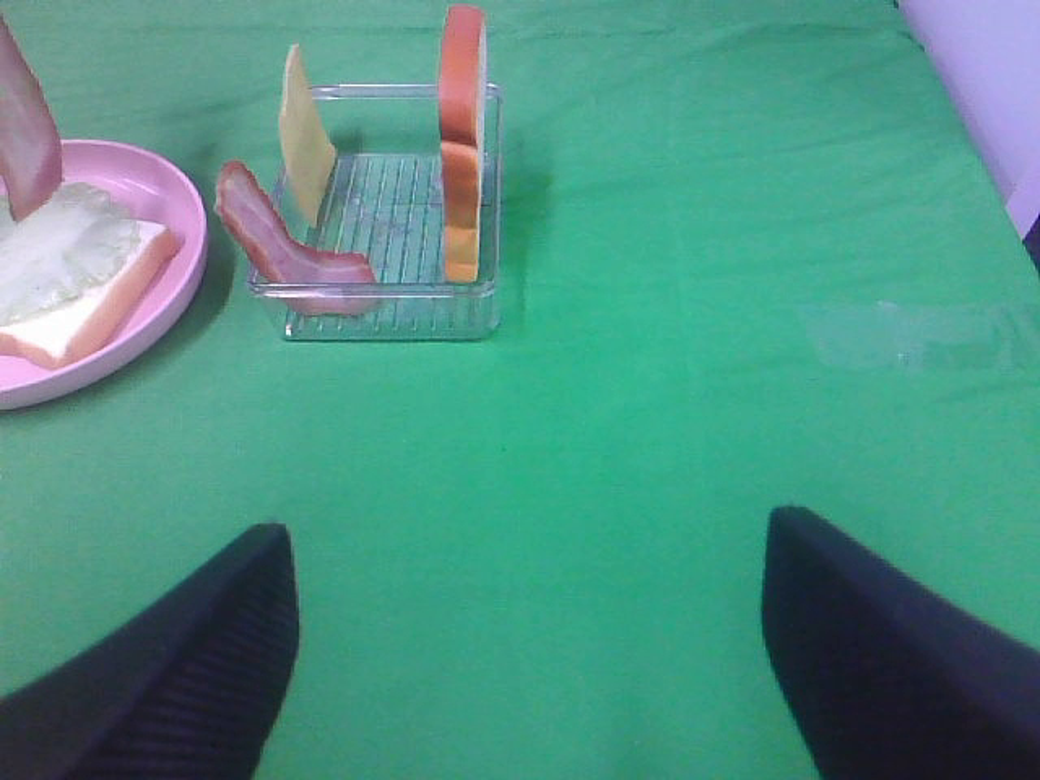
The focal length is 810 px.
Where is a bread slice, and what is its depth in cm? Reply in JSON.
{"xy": [59, 337], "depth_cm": 43.6}
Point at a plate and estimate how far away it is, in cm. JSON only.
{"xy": [142, 179], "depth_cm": 52.8}
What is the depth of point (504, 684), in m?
0.343
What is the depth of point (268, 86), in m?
0.626
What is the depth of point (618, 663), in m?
0.348
